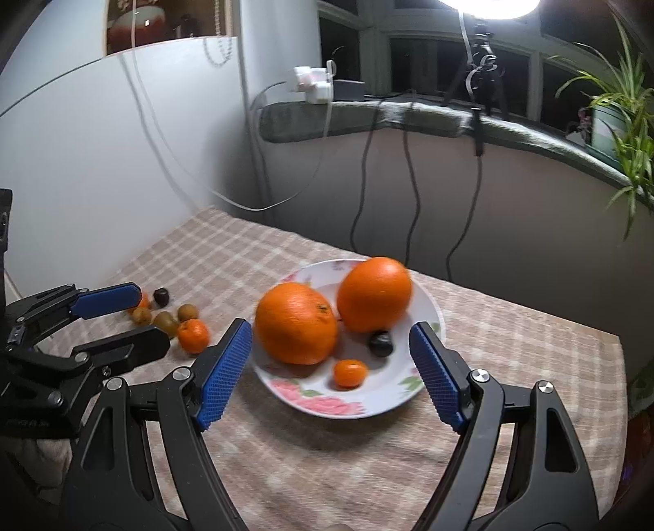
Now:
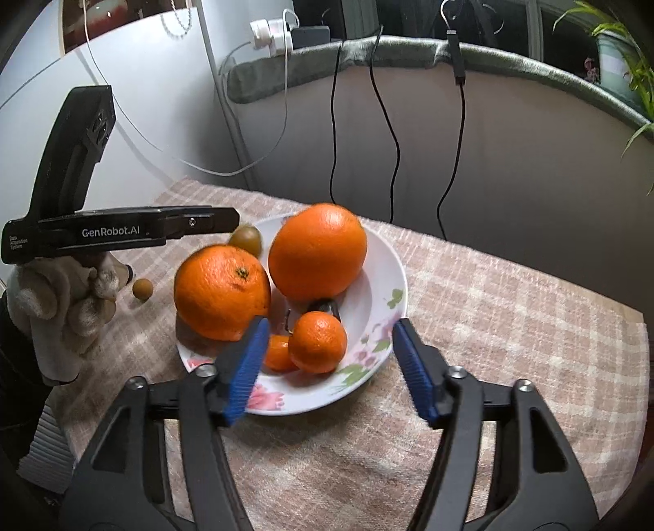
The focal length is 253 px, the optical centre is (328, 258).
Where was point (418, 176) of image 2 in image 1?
[433, 228]
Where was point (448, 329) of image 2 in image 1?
[466, 352]
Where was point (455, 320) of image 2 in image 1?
[471, 345]
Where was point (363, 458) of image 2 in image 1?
[416, 448]
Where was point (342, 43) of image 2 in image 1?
[379, 103]
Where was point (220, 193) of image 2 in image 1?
[255, 229]
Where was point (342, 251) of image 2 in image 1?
[396, 294]
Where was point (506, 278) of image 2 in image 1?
[506, 314]
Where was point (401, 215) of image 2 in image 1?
[414, 260]
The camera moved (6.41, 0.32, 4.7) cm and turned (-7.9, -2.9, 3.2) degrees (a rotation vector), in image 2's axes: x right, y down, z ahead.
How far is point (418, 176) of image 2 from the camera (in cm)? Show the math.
Same point in image 1: (433, 228)
Lens distortion: too large to triangulate
Estimated depth ≈ 33.6 cm
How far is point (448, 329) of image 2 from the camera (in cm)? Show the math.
Same point in image 1: (466, 352)
Lens distortion: too large to triangulate
Estimated depth ≈ 17.0 cm
